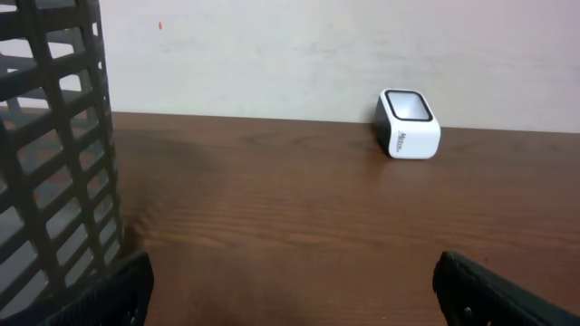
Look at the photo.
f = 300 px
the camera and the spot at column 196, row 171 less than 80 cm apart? yes
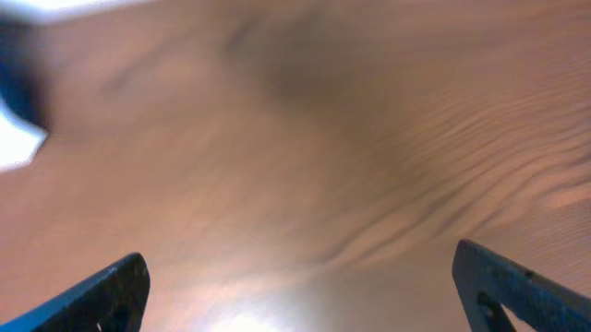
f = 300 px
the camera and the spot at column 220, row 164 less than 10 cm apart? no
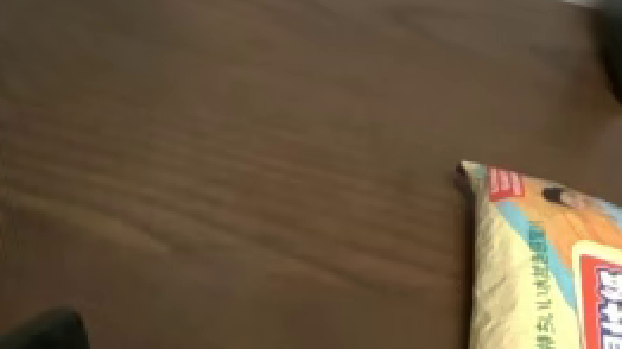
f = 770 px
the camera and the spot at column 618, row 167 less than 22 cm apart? no
